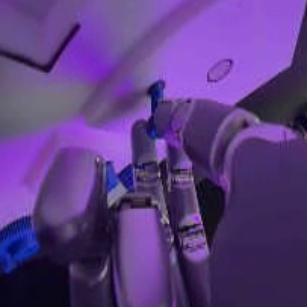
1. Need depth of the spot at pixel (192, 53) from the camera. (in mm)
118
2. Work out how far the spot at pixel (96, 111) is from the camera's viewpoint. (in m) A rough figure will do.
0.13
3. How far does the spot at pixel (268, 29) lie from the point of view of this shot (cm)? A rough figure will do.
13
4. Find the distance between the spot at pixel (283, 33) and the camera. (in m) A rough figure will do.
0.14
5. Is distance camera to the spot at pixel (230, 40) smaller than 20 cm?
Yes.
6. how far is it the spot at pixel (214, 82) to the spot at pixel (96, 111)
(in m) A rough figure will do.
0.09
